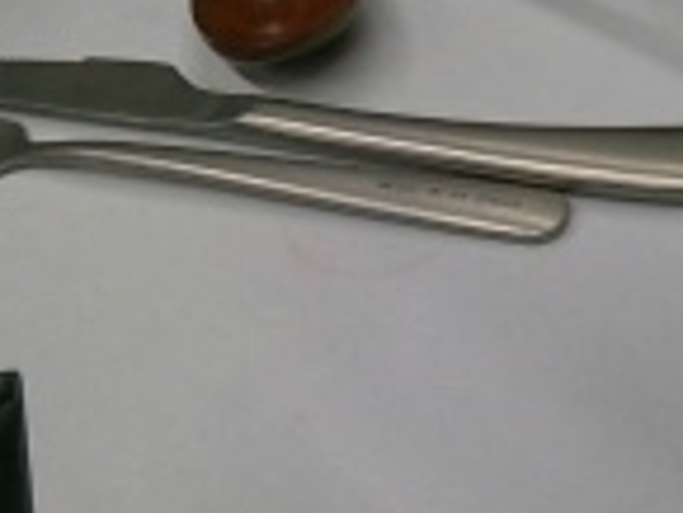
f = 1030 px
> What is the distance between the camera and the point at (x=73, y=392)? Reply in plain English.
The estimated depth of the point at (x=73, y=392) from the camera is 197 millimetres.
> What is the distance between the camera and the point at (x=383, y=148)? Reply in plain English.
The estimated depth of the point at (x=383, y=148) from the camera is 215 millimetres.
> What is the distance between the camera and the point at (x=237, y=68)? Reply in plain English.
The estimated depth of the point at (x=237, y=68) from the camera is 253 millimetres.
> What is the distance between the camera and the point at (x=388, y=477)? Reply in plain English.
The estimated depth of the point at (x=388, y=477) from the camera is 167 millimetres.
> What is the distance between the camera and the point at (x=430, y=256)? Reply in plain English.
The estimated depth of the point at (x=430, y=256) from the camera is 197 millimetres.
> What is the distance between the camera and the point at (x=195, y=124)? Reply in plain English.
The estimated depth of the point at (x=195, y=124) from the camera is 235 millimetres.
